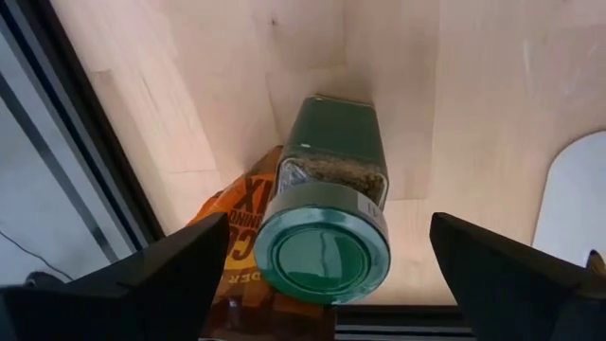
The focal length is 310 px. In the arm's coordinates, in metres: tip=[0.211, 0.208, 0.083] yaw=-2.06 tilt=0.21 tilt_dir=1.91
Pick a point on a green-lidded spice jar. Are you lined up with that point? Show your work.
Green-lidded spice jar: at (327, 248)
Going straight down, the gripper lands at: (333, 227)
Gap right in the picture ~ -0.001 m
Gap up in the picture ~ 0.003 m
Picture right, in the arm's axes = (cos(yaw), sin(yaw)) = (cos(-2.06), sin(-2.06)) = (-0.470, -0.883)
Picture up, in the arm's axes = (-sin(yaw), cos(yaw)) = (0.883, -0.470)
Move = gap right * picture right + gap up * picture up = -0.001 * (-0.470, -0.883) + 0.003 * (0.883, -0.470) = (0.003, -0.001) m
Goal = tip + move = (0.211, 0.208) + (0.003, -0.001) = (0.214, 0.207) m
Distance to move = sqrt(0.003**2 + (-0.001)**2) = 0.003 m
Lined up (within 0.02 m)? 0.003 < 0.02, so yes
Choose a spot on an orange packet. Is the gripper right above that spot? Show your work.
Orange packet: at (241, 232)
Going straight down, the gripper lands at: (333, 227)
Gap right in the picture ~ -0.043 m
Gap up in the picture ~ -0.023 m
Picture right, in the arm's axes = (cos(yaw), sin(yaw)) = (cos(-2.06), sin(-2.06)) = (-0.470, -0.883)
Picture up, in the arm's axes = (-sin(yaw), cos(yaw)) = (0.883, -0.470)
Move = gap right * picture right + gap up * picture up = -0.043 * (-0.470, -0.883) + (-0.023) * (0.883, -0.470) = (0.000, 0.049) m
Goal = tip + move = (0.211, 0.208) + (0.000, 0.049) = (0.211, 0.257) m
Distance to move = sqrt(0.000**2 + 0.049**2) = 0.049 m
Lined up (within 0.02 m)? 0.049 >= 0.02, so no
